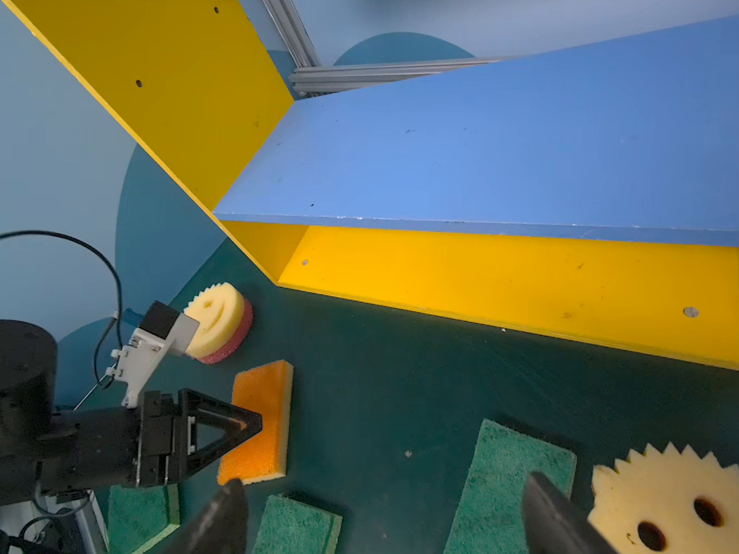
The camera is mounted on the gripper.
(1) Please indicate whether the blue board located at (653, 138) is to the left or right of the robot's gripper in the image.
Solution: right
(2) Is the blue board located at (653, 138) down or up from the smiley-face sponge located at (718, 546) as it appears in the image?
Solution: up
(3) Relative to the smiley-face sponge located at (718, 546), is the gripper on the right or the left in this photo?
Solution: left
